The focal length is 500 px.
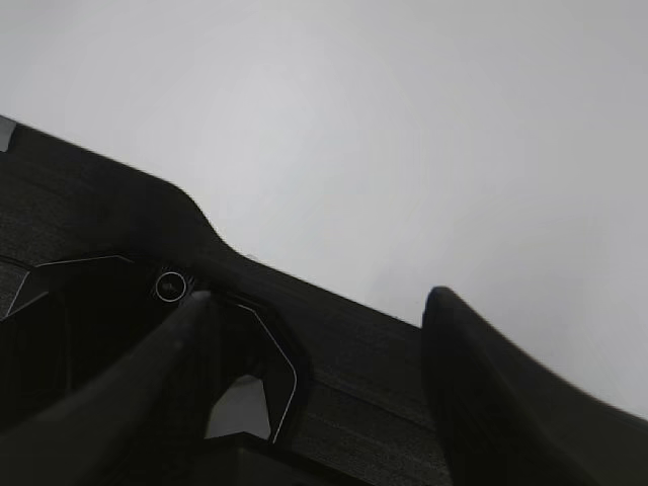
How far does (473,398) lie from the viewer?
88 mm

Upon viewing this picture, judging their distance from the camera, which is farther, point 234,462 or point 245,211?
point 245,211

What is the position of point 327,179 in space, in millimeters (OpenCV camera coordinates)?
(1, -26, 287)

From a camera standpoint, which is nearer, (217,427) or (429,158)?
(429,158)

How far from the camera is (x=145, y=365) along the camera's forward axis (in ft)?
0.278

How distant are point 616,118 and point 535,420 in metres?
0.273

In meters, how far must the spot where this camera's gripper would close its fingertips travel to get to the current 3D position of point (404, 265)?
0.164

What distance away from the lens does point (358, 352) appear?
3.093 feet

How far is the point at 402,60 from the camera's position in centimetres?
29.5

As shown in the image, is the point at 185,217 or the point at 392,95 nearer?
the point at 392,95

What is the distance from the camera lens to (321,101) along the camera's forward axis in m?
0.293

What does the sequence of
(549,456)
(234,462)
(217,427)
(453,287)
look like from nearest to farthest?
(549,456) < (234,462) < (453,287) < (217,427)

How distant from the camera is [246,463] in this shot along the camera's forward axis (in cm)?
24.3

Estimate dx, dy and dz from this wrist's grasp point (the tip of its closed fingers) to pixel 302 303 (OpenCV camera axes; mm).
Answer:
(-45, 127, 832)

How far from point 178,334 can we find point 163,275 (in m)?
0.755

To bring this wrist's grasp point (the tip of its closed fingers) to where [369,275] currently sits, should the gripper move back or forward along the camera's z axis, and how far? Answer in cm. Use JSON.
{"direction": "forward", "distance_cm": 15.8}

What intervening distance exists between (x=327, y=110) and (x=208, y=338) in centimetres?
20.7

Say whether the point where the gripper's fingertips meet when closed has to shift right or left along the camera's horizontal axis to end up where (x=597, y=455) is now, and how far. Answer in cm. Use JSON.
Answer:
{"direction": "right", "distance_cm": 3.3}

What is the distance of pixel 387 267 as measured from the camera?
0.916 ft

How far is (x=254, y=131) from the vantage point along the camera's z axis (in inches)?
11.48

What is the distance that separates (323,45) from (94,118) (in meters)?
0.142

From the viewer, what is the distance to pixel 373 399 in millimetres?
932

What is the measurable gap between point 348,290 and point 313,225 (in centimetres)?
4.2

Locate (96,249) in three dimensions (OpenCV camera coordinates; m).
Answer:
(-0.444, 0.050, 0.968)

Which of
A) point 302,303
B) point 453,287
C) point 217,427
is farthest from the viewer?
point 302,303

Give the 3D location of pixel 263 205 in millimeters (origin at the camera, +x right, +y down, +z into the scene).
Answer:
(-36, -11, 286)

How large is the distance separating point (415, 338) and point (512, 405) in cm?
90.2
